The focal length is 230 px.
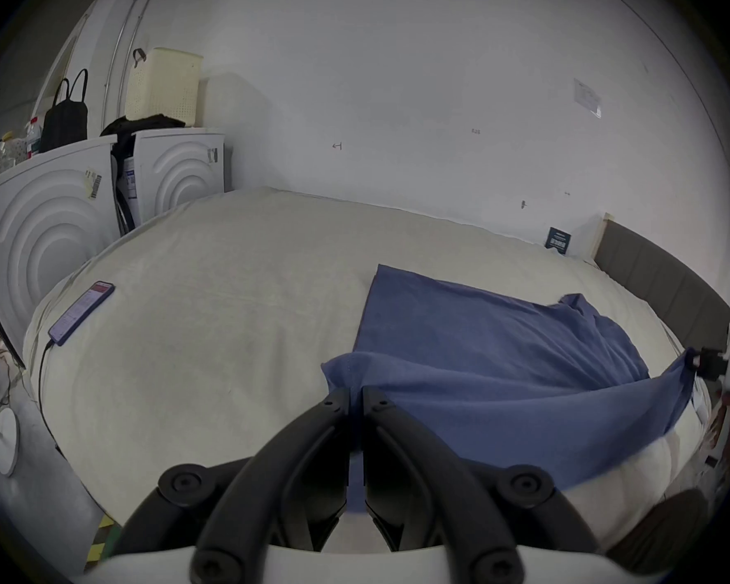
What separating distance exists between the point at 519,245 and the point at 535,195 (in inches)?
13.94

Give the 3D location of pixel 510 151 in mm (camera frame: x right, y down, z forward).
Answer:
(715, -680, 862)

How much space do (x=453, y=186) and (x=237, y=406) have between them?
1173 millimetres

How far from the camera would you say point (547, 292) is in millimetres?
496

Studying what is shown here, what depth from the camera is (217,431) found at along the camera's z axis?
16.0cm

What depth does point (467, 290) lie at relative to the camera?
392 mm

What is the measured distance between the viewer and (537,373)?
246mm

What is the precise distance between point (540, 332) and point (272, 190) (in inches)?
46.65

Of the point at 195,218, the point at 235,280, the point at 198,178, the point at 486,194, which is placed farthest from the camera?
the point at 486,194

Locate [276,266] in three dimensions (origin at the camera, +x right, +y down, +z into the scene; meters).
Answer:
(-0.161, -0.046, 0.404)

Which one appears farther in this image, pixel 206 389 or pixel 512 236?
pixel 512 236

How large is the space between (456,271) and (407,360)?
0.32 meters

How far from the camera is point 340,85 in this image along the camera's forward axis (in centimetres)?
82.2

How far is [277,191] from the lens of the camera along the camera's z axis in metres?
1.02

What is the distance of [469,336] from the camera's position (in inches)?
11.88

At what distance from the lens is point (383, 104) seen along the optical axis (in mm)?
856

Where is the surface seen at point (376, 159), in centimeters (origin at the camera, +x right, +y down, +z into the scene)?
(5.8, -63.2, 100.3)

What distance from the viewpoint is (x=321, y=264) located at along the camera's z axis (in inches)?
17.00

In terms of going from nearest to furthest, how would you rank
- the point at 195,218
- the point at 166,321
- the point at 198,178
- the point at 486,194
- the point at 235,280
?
the point at 166,321
the point at 235,280
the point at 195,218
the point at 198,178
the point at 486,194

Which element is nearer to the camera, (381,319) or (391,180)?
(381,319)

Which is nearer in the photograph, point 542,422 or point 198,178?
point 542,422

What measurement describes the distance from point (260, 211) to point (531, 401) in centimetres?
81.0

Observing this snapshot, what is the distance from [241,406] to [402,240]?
1.811 feet
